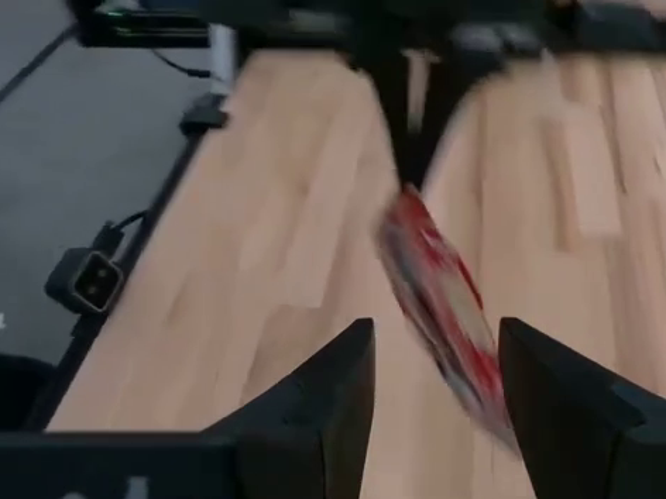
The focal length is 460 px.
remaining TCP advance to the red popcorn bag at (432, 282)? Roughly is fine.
5 cm

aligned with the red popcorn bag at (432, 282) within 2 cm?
yes

